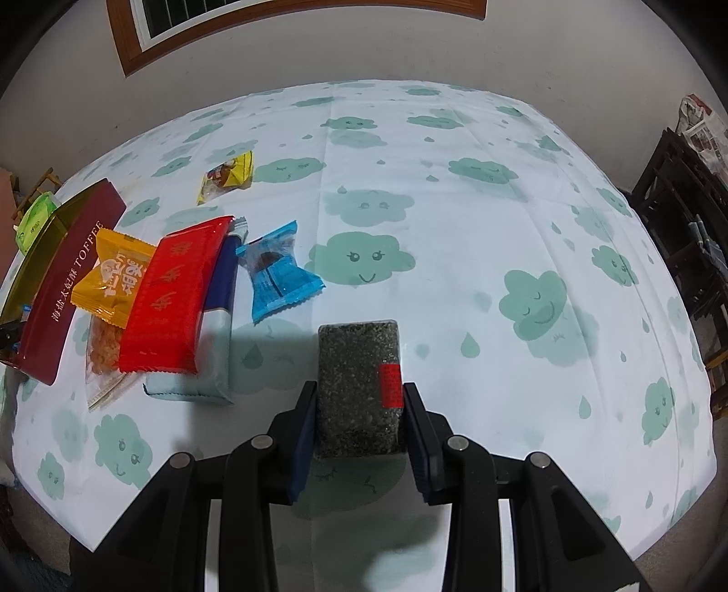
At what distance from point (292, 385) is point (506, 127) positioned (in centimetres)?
41.7

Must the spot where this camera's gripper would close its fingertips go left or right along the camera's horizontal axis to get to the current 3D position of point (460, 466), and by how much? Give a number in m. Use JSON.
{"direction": "right", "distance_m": 0.028}

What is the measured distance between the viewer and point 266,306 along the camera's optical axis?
0.15 meters

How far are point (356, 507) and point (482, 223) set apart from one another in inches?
7.92

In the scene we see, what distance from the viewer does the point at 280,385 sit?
136 mm

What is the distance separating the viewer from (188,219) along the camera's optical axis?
206mm

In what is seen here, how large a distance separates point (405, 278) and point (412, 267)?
10mm

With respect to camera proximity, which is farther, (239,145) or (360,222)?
(239,145)

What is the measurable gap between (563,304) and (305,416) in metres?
0.17

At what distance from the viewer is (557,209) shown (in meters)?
0.20

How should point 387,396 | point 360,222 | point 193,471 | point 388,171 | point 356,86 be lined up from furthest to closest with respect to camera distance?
point 356,86 > point 388,171 > point 360,222 > point 387,396 > point 193,471

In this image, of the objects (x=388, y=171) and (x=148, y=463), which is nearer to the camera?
(x=148, y=463)

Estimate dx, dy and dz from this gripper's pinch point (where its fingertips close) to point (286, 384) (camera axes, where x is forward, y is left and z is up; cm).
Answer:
(0.8, 3.8, 0.1)

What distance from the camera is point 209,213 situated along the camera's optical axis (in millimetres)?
208

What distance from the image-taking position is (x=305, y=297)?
15.2 cm

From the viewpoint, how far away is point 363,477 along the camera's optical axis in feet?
0.37

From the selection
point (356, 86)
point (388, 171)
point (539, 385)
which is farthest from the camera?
point (356, 86)

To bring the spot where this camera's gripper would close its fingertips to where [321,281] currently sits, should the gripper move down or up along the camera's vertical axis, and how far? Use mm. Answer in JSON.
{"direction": "up", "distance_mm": 55}

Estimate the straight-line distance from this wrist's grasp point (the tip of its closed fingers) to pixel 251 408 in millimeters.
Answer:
57

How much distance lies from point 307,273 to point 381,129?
230mm

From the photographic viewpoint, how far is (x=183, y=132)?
336 millimetres

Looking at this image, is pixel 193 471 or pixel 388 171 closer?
pixel 193 471

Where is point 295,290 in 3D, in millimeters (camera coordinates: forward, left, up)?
(150, 34, 13)

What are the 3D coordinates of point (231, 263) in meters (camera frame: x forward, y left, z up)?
(0.162, 0.080, 0.032)

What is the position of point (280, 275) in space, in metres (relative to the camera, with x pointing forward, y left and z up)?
(0.146, 0.042, 0.021)

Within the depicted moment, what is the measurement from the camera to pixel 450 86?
38.5 cm
